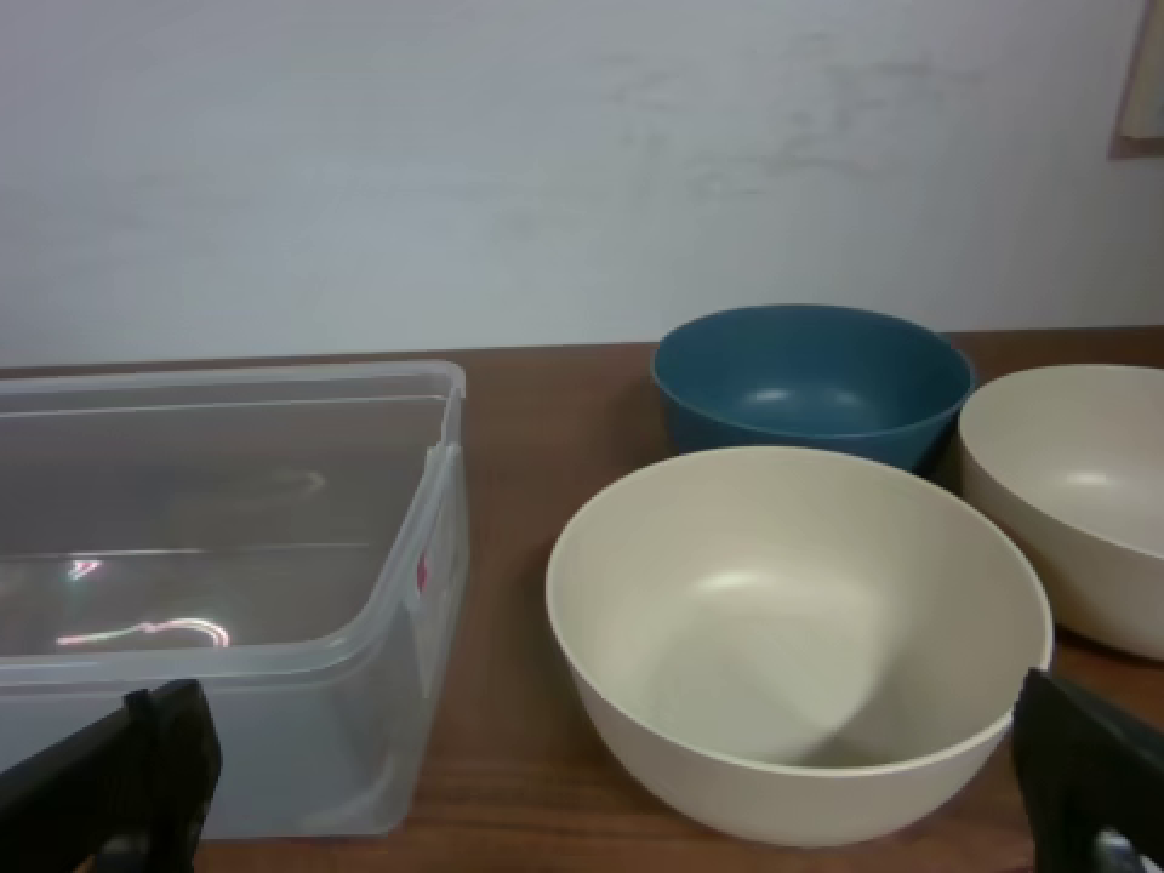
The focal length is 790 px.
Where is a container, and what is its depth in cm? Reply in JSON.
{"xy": [803, 626], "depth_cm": 33.9}
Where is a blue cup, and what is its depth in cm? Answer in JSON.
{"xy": [820, 377], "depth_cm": 50.4}
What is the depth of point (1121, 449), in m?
0.40
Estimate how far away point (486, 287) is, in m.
0.62
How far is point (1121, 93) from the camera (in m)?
0.54
